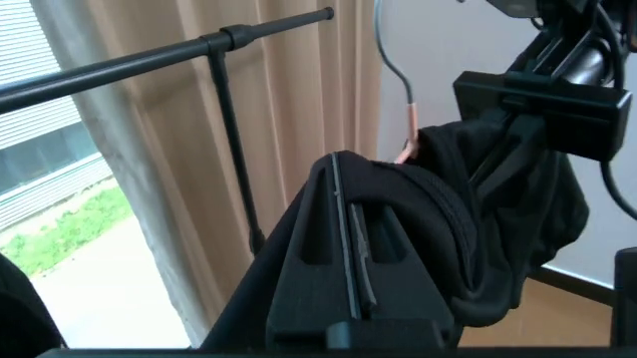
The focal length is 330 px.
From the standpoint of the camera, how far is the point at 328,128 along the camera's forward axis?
105.5cm

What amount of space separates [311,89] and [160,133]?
1.605ft

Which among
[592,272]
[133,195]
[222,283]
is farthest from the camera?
[592,272]

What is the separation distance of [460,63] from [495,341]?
1.09 m

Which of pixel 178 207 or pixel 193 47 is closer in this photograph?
pixel 193 47

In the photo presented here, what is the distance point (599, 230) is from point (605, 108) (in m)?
1.40

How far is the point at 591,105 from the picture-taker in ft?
0.72

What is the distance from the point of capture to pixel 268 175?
3.076ft

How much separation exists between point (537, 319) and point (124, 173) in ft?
5.26

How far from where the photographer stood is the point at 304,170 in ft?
3.48

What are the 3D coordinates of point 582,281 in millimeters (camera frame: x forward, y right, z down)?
(1380, 1112, 432)

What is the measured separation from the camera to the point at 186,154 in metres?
0.69

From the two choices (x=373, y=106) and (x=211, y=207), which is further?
(x=373, y=106)

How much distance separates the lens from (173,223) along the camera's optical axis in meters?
0.68

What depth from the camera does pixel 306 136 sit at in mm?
1012

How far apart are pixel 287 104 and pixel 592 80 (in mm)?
733

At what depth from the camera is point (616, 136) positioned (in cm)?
22.0

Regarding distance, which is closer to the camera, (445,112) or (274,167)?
(274,167)

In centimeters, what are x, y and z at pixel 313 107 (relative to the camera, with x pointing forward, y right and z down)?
(99.1, -1.6, -21.5)

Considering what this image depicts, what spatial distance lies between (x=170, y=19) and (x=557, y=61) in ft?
2.08

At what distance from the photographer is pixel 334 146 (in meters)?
1.13

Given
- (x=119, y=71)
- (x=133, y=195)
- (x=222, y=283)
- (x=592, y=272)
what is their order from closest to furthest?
(x=119, y=71), (x=133, y=195), (x=222, y=283), (x=592, y=272)

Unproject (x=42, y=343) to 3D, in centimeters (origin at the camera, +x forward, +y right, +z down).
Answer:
(34.6, -29.6, 17.7)
